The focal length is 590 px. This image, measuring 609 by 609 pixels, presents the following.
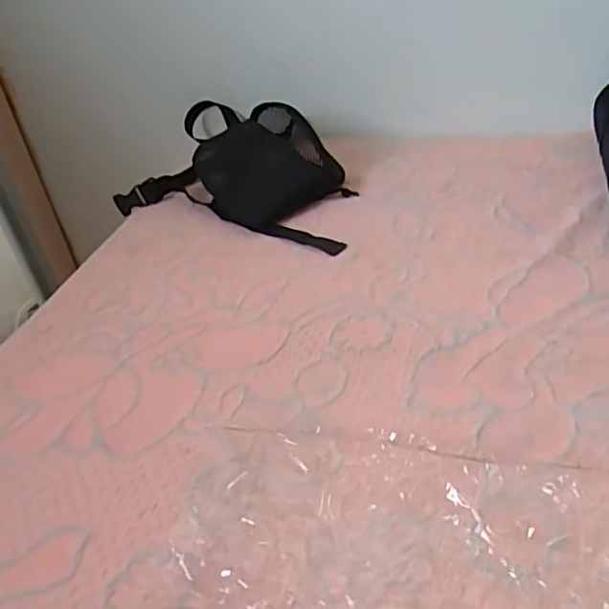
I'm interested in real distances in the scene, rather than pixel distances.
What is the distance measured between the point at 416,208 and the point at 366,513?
1.339ft

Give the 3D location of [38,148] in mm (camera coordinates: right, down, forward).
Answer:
(-480, -281, 1060)

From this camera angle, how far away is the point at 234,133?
0.818 m

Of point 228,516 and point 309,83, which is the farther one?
point 309,83

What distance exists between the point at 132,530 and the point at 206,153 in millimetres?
540

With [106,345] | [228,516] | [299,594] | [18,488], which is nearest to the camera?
[299,594]

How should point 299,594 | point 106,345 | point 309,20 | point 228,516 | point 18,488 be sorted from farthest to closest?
1. point 309,20
2. point 106,345
3. point 18,488
4. point 228,516
5. point 299,594

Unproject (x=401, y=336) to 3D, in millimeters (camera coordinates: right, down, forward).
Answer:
(85, 28, 514)

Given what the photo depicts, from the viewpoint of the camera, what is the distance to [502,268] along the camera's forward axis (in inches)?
22.46

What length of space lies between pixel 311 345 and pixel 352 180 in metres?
0.322

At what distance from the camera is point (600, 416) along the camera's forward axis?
1.387 feet

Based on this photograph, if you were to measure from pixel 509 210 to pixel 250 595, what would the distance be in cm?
49.2

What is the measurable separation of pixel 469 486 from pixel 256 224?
408 mm

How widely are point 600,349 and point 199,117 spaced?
0.690 m

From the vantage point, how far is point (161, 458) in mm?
434

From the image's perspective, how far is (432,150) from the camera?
0.796 m

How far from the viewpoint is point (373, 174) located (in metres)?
0.771

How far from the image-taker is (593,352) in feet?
1.543

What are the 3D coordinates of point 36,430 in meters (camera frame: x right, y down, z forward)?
(-0.212, 0.100, 0.466)

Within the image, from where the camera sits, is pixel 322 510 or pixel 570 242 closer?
pixel 322 510

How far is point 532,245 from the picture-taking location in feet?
1.948

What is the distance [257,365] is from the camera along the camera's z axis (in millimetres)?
504

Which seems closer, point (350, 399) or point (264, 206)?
point (350, 399)
